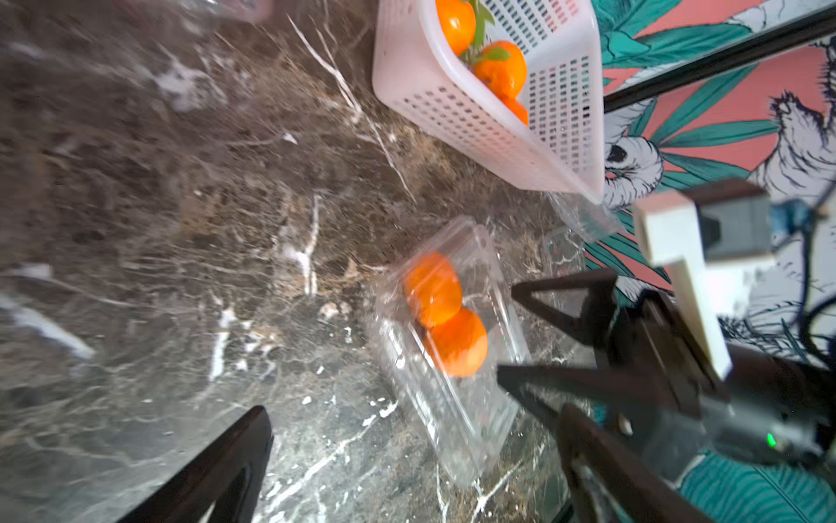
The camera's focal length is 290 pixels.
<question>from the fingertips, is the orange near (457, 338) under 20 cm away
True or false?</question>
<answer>true</answer>
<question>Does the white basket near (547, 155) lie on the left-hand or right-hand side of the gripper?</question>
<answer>right</answer>
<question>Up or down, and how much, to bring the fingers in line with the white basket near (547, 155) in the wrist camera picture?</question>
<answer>4.3 cm up</answer>
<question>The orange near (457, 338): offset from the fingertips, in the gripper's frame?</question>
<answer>4.0 cm right, 8.7 cm down, 13.2 cm forward</answer>
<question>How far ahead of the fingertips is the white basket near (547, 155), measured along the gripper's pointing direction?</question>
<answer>approximately 20.8 cm</answer>
